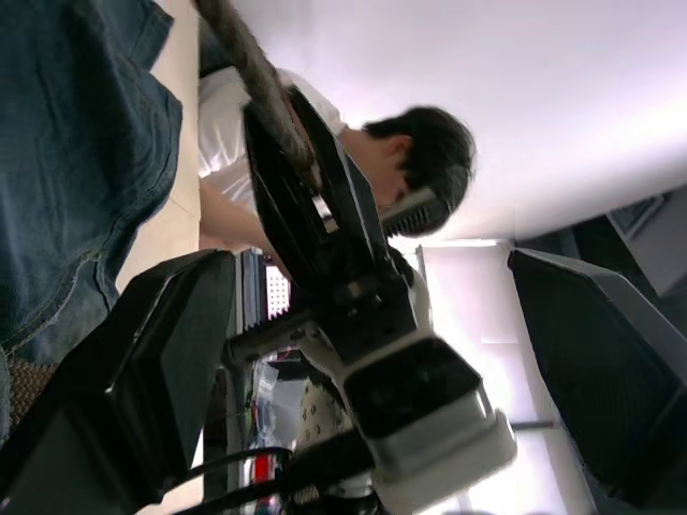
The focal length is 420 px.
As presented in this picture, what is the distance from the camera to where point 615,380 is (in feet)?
0.216

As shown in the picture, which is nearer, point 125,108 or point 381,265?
point 381,265

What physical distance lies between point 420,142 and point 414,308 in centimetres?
68.8

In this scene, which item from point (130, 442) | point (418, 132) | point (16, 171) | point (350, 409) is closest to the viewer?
point (130, 442)

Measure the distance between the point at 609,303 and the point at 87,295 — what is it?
1.002 ft

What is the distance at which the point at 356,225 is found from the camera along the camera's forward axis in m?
0.144

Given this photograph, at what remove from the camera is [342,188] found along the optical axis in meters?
0.142

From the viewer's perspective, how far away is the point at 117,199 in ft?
1.104

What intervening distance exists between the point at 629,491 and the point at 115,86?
34.3 cm

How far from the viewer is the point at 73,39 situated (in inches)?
10.60

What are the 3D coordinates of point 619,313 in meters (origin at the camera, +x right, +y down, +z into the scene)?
(0.044, 0.010, 0.067)

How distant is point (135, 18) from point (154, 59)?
3.6 centimetres

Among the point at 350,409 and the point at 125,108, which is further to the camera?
the point at 125,108

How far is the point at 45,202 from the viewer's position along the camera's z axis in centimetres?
25.4

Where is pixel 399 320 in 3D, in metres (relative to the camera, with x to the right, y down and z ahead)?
(0.020, 0.023, 0.149)

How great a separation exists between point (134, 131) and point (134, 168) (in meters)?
0.031

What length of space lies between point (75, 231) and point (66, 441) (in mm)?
278

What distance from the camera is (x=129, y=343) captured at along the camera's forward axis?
61 mm

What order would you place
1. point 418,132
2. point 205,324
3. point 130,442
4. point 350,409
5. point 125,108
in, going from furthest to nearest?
point 418,132, point 125,108, point 350,409, point 205,324, point 130,442

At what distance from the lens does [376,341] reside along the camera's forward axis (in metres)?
0.148

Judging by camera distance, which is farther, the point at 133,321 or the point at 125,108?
the point at 125,108

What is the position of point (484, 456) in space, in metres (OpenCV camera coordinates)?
(0.041, 0.058, 0.121)

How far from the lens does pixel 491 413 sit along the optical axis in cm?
12.4
